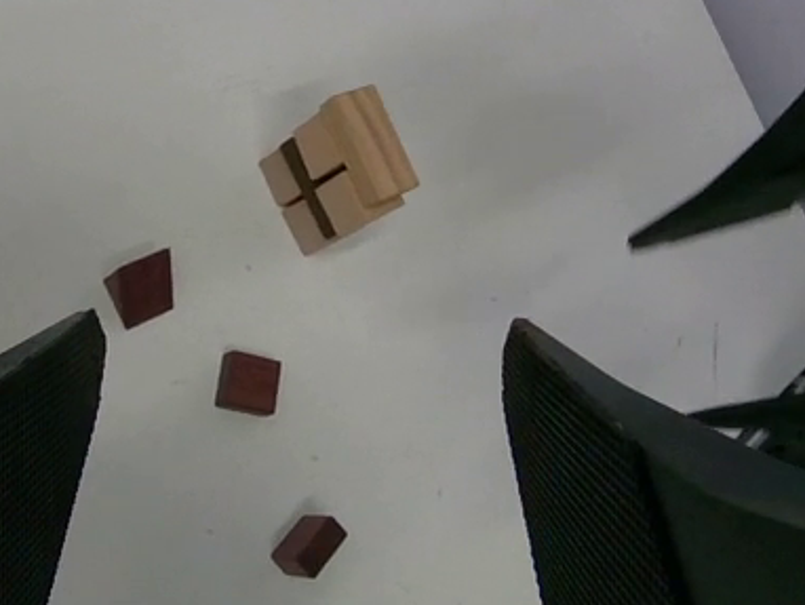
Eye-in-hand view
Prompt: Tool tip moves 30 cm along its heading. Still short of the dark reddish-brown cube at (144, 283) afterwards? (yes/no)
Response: No

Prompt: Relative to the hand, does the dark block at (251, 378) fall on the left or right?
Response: Left

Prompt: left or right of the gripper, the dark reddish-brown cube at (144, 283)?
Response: Left

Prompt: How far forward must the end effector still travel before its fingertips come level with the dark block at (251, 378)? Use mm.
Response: 136 mm

